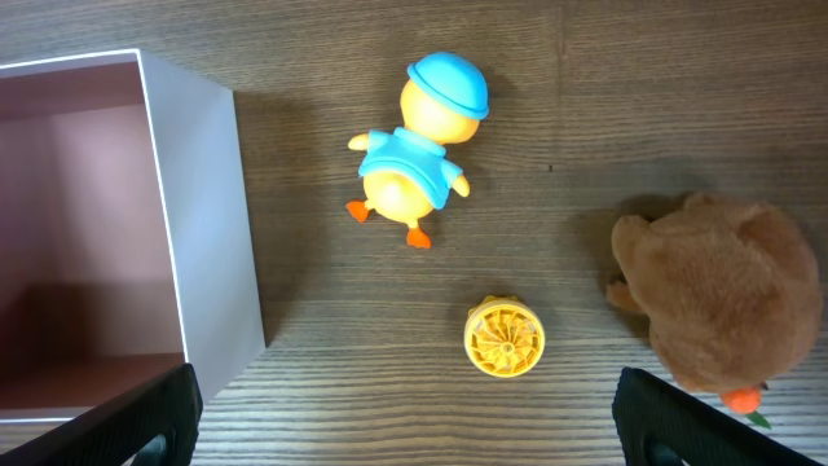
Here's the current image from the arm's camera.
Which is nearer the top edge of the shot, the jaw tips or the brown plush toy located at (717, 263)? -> The brown plush toy located at (717, 263)
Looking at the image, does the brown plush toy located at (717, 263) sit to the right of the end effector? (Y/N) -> Y
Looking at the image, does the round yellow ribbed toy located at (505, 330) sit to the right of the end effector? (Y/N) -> Y
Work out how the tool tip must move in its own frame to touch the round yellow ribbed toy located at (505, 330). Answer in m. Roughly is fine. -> 0.06 meters to the right, 0.10 meters down and 0.15 meters forward
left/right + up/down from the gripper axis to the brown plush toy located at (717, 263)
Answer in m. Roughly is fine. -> 0.15 meters to the right and 0.03 meters down
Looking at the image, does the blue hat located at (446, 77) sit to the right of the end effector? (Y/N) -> Y
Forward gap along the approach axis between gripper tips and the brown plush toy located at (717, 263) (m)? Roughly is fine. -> Around 0.11 meters
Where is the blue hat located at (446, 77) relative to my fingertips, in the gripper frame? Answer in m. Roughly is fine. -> 0.02 meters to the right, 0.05 meters up and 0.18 meters forward
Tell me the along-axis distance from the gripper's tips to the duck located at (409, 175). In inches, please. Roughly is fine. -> Around 6 inches
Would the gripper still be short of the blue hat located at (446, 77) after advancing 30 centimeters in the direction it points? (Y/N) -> N
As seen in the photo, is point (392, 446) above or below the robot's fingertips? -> Below
